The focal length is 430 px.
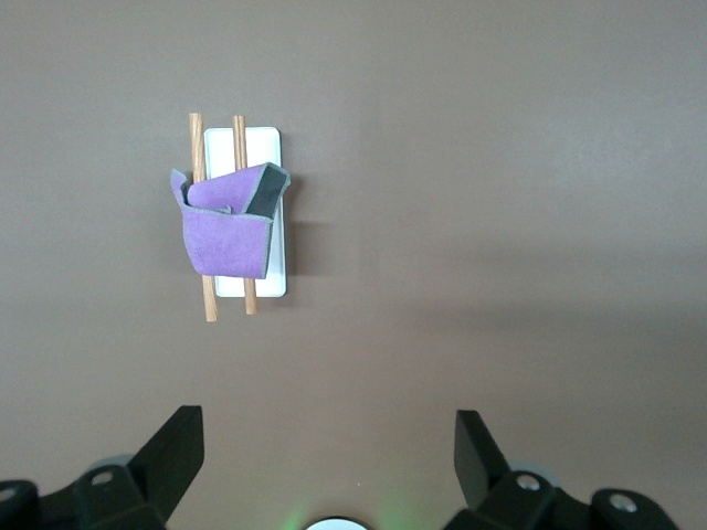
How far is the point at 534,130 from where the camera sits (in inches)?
22.82

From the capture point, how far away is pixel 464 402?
65.2cm

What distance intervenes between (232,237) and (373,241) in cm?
21.2

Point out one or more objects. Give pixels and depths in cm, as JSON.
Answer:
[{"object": "rack", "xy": [277, 145], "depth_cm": 59.2}]

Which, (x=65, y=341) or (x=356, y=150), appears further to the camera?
(x=65, y=341)

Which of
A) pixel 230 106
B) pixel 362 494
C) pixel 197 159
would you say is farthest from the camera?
pixel 362 494

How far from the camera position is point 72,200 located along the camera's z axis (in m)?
0.63

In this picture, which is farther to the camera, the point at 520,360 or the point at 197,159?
the point at 520,360

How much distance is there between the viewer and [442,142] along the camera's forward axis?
588 millimetres

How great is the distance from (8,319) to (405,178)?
0.65 m

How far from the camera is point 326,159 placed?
600 mm

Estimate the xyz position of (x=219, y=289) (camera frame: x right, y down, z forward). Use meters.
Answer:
(-0.203, 0.030, 0.632)

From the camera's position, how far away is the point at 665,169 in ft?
1.90

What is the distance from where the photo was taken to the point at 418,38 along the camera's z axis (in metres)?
0.57

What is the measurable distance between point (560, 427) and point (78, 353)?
2.485 feet

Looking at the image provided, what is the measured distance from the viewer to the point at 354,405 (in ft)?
2.17

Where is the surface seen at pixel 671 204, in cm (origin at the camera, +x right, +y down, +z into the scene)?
(43.5, -9.0, 58.7)

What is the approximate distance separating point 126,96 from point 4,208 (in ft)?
0.83
